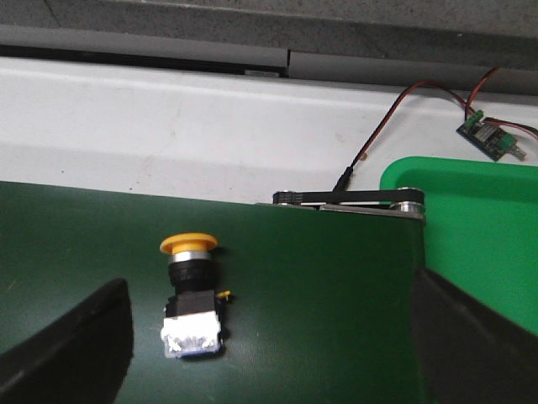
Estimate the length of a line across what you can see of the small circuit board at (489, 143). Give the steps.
Actual size ~ 2.9 cm
Endpoints: (483, 152), (502, 129)
Apparent size = sqrt((502 - 483)**2 + (152 - 129)**2) = 30 px
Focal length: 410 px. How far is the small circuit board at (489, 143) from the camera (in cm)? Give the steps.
Depth = focal length * actual size / apparent size = 410 * 2.9 / 30 = 39.6 cm
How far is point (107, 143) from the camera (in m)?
0.410
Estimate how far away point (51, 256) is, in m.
0.292
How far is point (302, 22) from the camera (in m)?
0.358
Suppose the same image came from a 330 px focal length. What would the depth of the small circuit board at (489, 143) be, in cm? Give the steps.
Depth = focal length * actual size / apparent size = 330 * 2.9 / 30 = 31.9 cm
